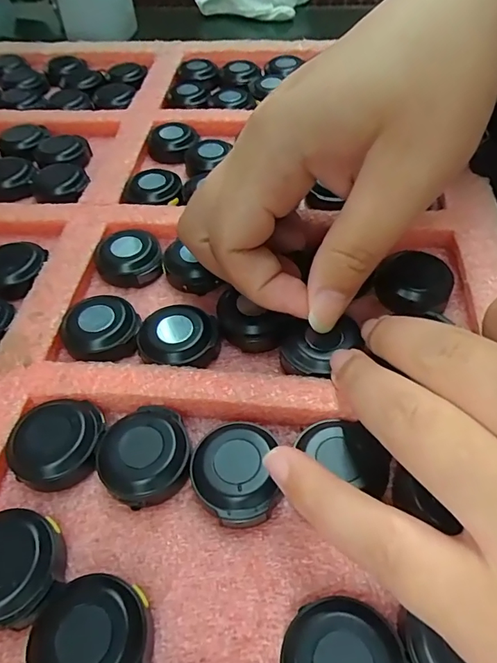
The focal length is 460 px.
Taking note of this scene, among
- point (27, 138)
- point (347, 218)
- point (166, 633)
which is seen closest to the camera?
point (166, 633)

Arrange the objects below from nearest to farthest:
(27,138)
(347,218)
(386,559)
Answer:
(386,559) < (347,218) < (27,138)

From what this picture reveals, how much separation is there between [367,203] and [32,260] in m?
0.146

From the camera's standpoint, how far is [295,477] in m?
0.122

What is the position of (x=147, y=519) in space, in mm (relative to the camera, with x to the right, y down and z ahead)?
(-31, 58, 144)

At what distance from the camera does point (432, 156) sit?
0.137 m

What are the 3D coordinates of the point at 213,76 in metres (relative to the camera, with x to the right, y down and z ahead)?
(-0.024, -0.174, 0.318)

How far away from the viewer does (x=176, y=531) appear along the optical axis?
0.141 m

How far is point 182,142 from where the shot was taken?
26.4 cm

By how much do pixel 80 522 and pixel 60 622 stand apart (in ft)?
0.100

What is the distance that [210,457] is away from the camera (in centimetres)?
14.4

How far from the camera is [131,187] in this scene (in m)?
0.239

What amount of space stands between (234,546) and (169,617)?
0.025 metres

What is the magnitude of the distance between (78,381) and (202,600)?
0.082 m

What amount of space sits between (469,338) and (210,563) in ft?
0.315

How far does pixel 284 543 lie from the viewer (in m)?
0.137

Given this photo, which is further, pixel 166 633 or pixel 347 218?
pixel 347 218

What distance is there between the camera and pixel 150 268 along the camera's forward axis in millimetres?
206

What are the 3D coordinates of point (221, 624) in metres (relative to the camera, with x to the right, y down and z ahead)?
(-0.007, 0.080, 0.126)

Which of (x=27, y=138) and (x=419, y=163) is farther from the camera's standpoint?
(x=27, y=138)

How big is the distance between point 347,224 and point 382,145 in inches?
1.00

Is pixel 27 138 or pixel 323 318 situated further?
pixel 27 138

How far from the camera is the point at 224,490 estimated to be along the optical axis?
0.138 meters
